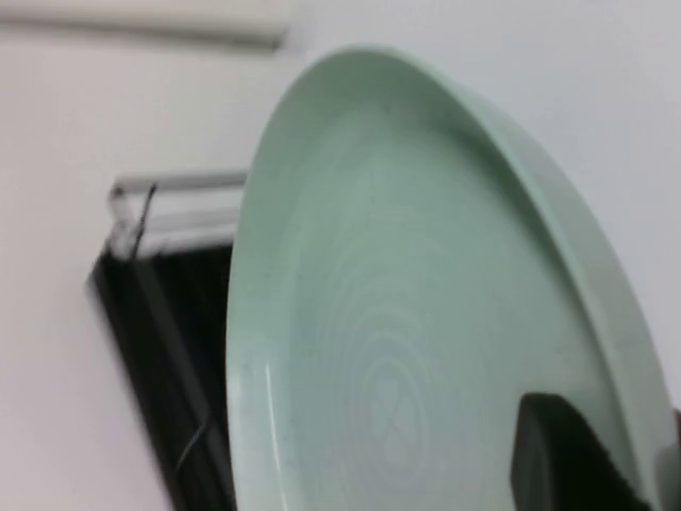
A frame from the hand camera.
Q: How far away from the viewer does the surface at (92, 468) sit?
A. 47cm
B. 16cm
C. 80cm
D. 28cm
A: A
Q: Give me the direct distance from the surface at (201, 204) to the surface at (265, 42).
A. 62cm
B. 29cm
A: B
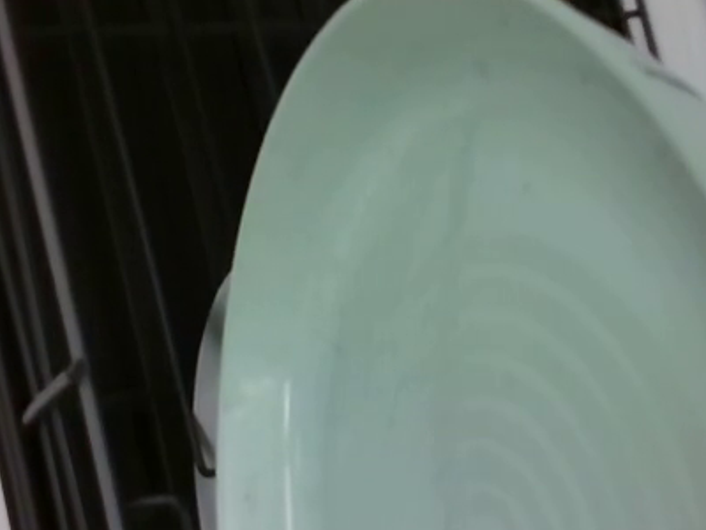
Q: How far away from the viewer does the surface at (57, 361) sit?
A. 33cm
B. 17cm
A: A
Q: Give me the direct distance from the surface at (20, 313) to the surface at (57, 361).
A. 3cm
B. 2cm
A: B
